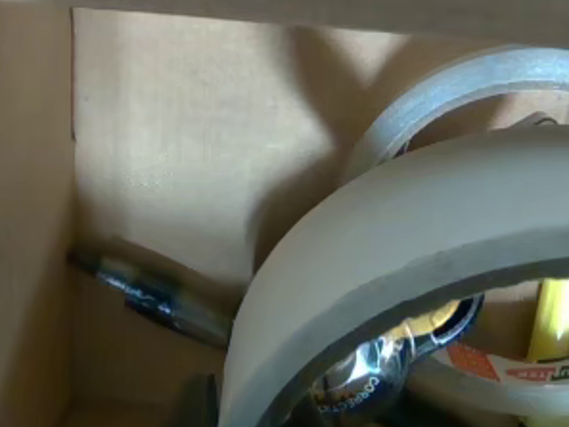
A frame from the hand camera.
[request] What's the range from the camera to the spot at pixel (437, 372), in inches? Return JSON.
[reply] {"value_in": 6.8}
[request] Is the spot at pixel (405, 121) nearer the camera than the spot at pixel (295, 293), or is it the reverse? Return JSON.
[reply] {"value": "spot at pixel (295, 293)"}
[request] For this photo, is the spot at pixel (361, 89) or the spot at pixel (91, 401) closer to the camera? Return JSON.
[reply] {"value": "spot at pixel (361, 89)"}
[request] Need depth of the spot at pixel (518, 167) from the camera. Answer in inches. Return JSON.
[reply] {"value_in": 3.0}
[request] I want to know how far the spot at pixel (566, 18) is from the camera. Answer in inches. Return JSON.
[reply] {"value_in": 2.5}
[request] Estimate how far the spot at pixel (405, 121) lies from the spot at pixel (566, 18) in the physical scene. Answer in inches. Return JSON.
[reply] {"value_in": 3.5}
